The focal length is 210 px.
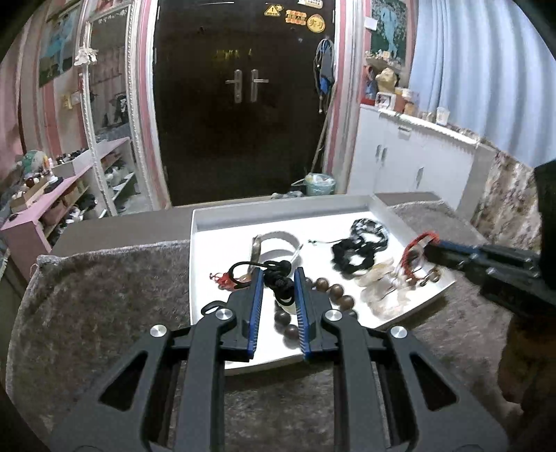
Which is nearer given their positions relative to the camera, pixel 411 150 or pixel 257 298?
pixel 257 298

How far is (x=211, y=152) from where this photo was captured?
1.638 m

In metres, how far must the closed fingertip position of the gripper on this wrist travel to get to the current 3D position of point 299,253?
0.146

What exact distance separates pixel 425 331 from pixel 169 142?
1838 millimetres

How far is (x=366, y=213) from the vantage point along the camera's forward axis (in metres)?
0.398

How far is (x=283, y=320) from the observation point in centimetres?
20.0

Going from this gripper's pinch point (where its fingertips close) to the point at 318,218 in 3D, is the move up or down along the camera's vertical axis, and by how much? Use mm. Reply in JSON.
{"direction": "up", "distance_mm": 41}

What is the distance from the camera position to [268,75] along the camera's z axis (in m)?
1.379

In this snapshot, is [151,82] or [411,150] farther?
[151,82]

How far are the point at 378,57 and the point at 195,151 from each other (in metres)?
1.635

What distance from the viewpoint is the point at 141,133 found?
113.8cm

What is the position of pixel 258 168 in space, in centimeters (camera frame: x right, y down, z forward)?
(-16.4, -46.7, 182.2)

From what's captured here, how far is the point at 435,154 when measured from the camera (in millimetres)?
848

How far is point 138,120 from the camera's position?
3.468 feet

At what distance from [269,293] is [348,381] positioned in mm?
204

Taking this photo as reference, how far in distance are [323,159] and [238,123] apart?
831 millimetres

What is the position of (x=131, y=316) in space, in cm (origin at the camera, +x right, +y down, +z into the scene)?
(-17.3, 11.2, 19.2)

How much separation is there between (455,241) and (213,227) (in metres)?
0.482

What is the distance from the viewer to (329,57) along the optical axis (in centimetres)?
135.3

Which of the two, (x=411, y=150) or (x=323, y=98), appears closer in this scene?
(x=411, y=150)

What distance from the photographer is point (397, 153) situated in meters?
1.135

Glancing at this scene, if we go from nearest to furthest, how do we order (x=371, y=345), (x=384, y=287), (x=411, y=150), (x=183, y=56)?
1. (x=371, y=345)
2. (x=384, y=287)
3. (x=411, y=150)
4. (x=183, y=56)

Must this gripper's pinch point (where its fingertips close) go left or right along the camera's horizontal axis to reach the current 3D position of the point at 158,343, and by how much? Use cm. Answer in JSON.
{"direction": "left", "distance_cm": 4.2}

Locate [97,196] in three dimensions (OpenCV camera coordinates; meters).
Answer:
(-1.331, -0.189, 1.159)

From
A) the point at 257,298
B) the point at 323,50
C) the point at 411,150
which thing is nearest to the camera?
the point at 257,298

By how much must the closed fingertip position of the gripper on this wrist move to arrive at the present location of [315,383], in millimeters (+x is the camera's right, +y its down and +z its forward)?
(35, 116, 26)

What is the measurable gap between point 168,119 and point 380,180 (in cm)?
163.7
